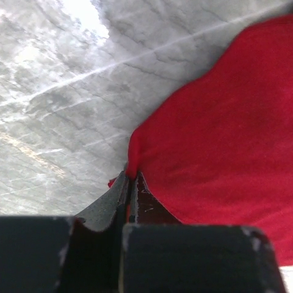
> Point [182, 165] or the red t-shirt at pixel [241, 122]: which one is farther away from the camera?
Point [182, 165].
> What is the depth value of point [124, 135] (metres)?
About 0.132 metres.
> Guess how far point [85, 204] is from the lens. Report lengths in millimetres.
About 175 millimetres.
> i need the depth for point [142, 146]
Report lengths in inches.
About 5.3 inches.
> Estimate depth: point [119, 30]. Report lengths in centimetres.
About 9.8 centimetres.
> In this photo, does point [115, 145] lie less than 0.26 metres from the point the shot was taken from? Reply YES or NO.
YES.
